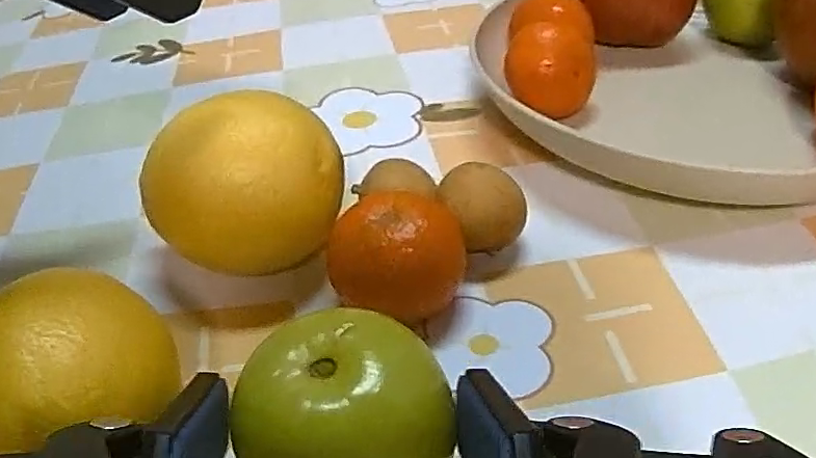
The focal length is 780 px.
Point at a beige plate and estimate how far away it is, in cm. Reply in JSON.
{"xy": [699, 119], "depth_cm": 27.4}
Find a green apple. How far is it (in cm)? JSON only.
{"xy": [340, 410], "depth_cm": 12.8}
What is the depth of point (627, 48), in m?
0.328
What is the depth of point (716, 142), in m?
0.259
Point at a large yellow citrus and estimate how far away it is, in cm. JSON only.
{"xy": [242, 176], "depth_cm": 21.0}
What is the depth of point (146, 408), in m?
0.161
